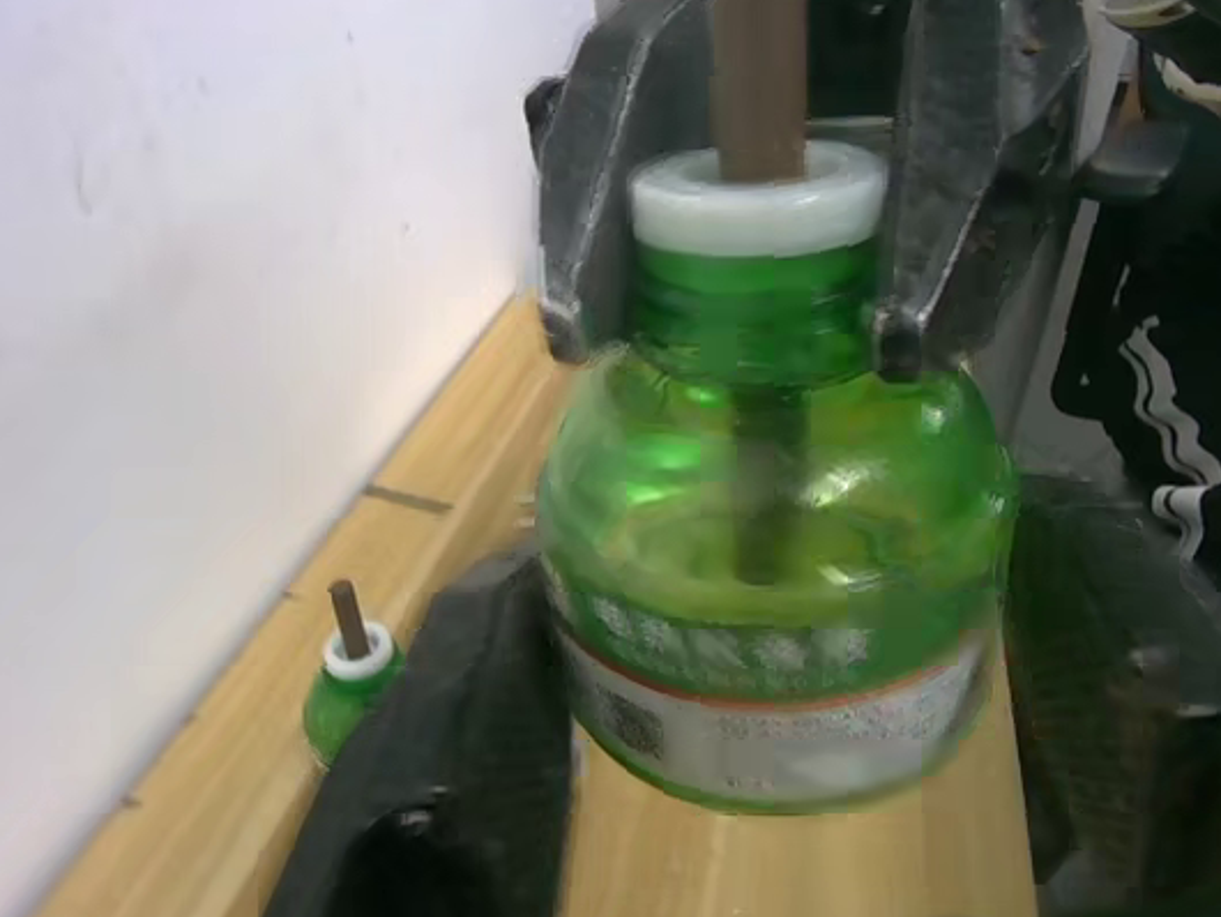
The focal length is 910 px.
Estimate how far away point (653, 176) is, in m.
0.07
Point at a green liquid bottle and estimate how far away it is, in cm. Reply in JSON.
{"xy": [770, 597], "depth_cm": 7.3}
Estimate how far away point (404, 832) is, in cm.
6.2
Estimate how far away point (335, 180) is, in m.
0.43
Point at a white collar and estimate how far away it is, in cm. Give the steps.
Position in the image: (759, 203)
Endpoints: (633, 211), (883, 195)
Apparent span = √((883 - 633)² + (211 - 195)²) = 251 px
Real span ≈ 1.8 cm
Depth = focal length × real span / apparent span = 910 × 1.8 / 251 = 6.5 cm
